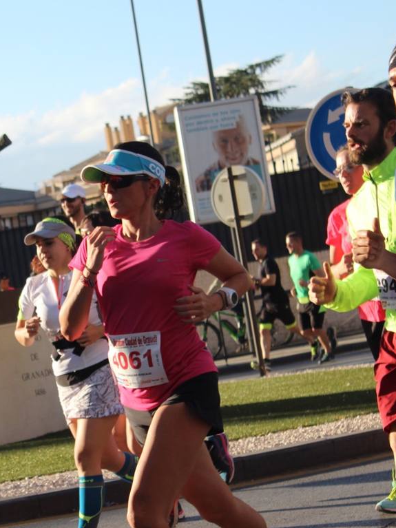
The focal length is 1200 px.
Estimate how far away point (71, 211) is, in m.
8.27
